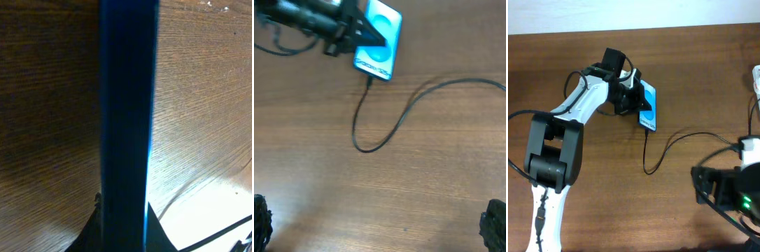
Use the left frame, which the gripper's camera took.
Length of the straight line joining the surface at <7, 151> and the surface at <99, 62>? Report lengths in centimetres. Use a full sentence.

The distance of the surface at <7, 151> from the surface at <99, 62> is about 5.1 cm.

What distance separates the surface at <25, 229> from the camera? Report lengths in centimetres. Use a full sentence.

The surface at <25, 229> has a depth from the camera of 10.4 cm.

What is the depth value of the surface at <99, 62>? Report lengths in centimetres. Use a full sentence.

Measured from the camera, the surface at <99, 62> is 9.8 cm away.

